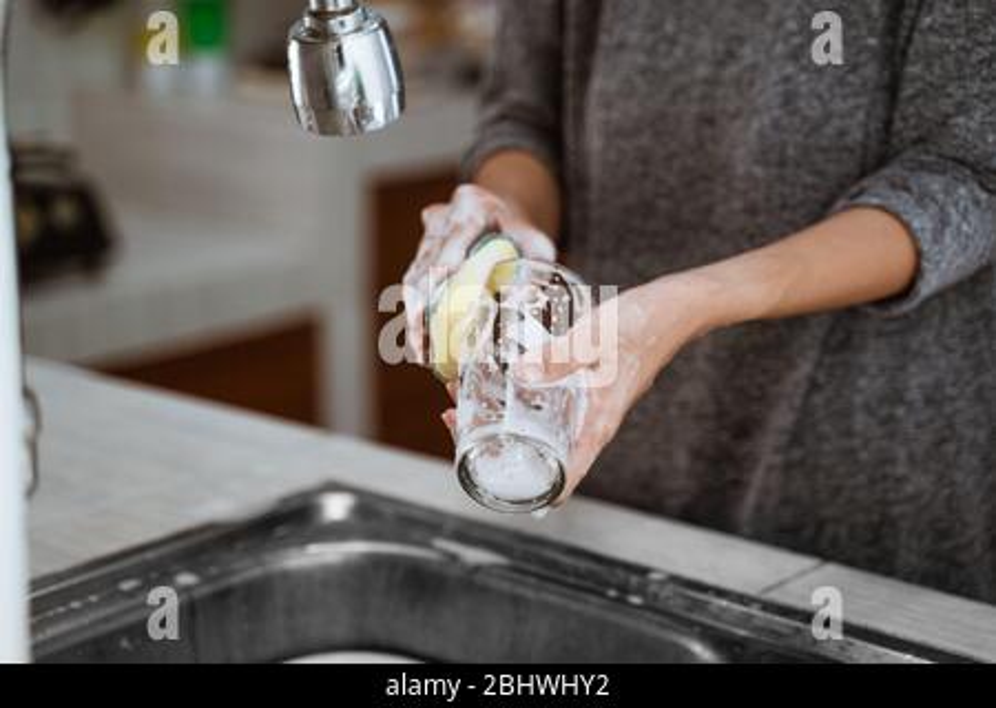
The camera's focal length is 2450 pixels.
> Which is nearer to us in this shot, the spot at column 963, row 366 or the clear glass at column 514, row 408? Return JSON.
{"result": "clear glass at column 514, row 408"}
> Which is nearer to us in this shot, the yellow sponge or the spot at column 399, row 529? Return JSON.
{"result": "yellow sponge"}
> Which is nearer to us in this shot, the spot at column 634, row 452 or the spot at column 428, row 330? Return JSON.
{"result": "spot at column 428, row 330"}
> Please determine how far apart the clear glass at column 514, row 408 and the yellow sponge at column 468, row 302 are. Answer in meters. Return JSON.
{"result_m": 0.10}
